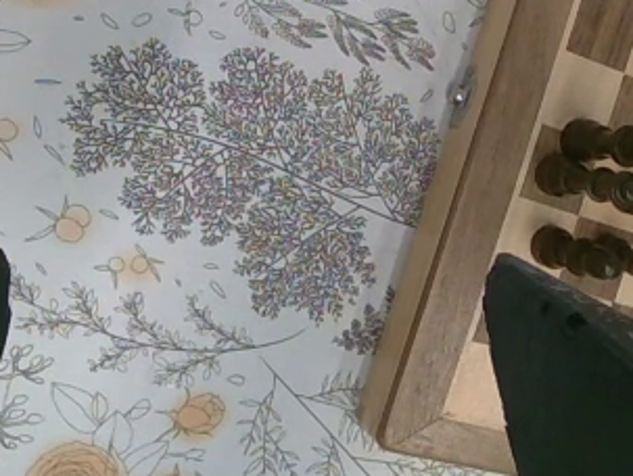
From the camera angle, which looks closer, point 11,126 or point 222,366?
point 11,126

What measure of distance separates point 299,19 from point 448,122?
7.7 centimetres

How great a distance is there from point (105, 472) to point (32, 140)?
0.441 ft

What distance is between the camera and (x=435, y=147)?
13.61 inches

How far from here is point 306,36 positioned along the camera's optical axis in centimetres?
31.8

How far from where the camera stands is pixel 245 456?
344 millimetres

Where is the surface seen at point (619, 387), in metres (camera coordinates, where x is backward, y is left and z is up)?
(-0.099, -0.035, -0.017)

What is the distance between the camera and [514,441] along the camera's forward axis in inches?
5.39

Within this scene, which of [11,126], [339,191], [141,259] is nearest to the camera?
[11,126]

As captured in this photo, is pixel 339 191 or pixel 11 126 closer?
pixel 11 126

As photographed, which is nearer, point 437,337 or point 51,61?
point 51,61

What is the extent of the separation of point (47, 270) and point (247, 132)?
9.3 cm

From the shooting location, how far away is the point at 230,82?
1.022 ft

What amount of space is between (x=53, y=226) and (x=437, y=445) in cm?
17.8

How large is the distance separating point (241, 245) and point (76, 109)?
0.275 feet

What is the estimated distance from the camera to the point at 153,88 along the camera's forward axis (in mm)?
302

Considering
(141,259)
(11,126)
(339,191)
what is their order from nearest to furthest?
(11,126)
(141,259)
(339,191)

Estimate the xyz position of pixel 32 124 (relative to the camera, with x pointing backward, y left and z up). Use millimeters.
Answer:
(-290, 105, 42)

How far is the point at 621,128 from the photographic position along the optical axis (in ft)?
1.05

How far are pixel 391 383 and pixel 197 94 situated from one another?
13.9 centimetres

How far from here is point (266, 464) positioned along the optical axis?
34.9 cm

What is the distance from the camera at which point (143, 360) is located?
1.056 ft

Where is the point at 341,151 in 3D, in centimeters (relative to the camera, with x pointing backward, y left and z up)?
(-33.2, -1.0, 3.6)
